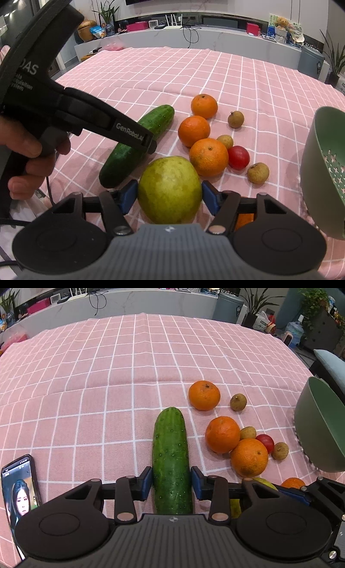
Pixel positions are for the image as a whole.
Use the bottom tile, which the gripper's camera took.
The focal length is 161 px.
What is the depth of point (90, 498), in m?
0.070
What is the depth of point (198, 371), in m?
0.280
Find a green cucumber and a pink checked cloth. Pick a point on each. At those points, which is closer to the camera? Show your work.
Green cucumber: pixel (171, 458), depth ≈ 14.1 cm
Pink checked cloth: pixel (107, 374), depth ≈ 24.9 cm
Depths: 14.1 < 24.9
Closer: green cucumber
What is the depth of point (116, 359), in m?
0.274
